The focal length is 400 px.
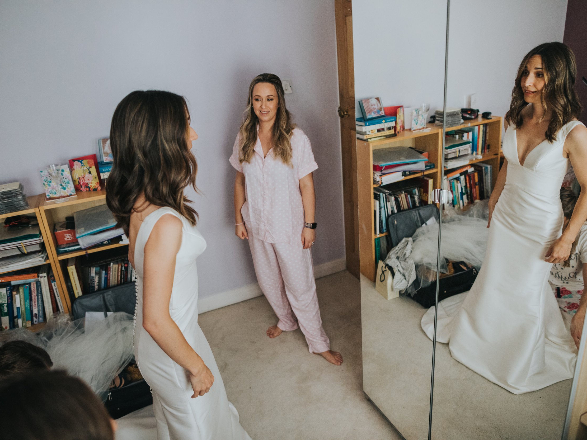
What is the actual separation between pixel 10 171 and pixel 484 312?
8.01 ft

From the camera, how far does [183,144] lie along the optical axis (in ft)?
3.88

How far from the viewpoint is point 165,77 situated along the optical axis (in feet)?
7.84

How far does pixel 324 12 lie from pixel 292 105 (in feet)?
2.05

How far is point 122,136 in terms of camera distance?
1.13 m

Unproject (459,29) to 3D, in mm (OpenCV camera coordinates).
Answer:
(445, -512, 1084)

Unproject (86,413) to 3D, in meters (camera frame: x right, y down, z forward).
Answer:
(-0.31, 0.29, 0.60)

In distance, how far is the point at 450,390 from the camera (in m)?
1.46

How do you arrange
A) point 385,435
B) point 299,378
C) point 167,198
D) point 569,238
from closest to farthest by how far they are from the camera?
point 569,238 < point 167,198 < point 385,435 < point 299,378

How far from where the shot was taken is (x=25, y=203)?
211 cm

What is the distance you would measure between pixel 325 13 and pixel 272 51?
0.44m

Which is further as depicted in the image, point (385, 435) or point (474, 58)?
point (385, 435)

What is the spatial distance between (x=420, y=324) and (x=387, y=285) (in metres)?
0.21

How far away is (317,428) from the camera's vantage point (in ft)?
6.24

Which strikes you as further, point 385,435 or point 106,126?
point 106,126

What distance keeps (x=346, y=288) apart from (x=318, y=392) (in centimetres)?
103

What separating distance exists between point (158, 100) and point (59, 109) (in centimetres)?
146

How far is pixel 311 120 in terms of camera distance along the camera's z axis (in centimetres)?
278

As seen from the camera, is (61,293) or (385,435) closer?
(385,435)

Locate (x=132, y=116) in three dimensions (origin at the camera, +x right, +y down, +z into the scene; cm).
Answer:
(-45, -29, 112)

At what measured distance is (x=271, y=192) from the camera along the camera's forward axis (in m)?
2.20

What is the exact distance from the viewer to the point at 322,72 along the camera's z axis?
8.94 ft

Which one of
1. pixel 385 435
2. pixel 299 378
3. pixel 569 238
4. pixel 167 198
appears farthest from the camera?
pixel 299 378
